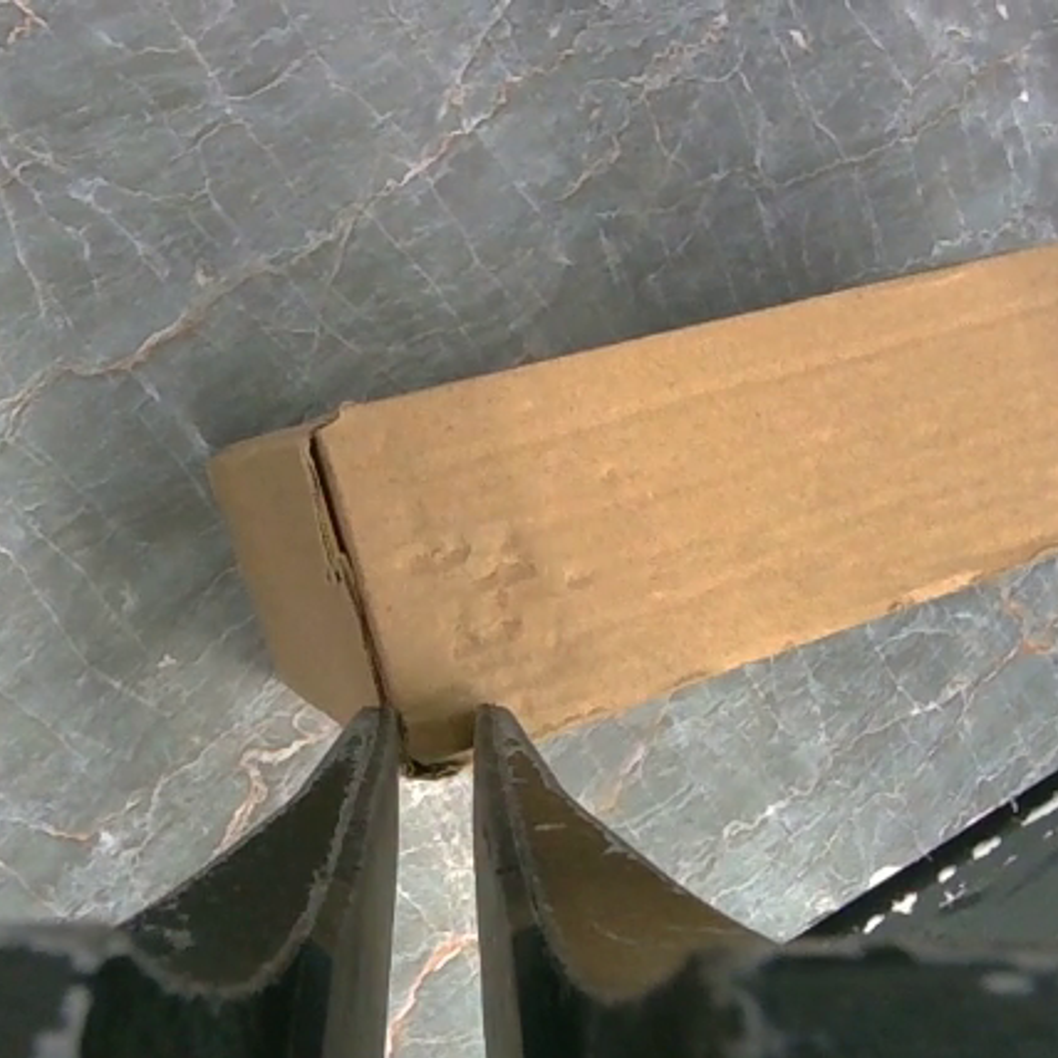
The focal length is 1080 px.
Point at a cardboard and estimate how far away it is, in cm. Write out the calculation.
Pixel: (556, 533)
Endpoints: (763, 312), (845, 626)
Apparent span = √((845 - 763)² + (626 - 312)²) = 325 px
Physical span ≈ 5.0 cm
Depth = focal length · physical span / apparent span = 1080 · 5.0 / 325 = 16.6 cm
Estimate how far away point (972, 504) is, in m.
0.167
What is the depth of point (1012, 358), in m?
0.174
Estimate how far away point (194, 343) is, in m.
0.224
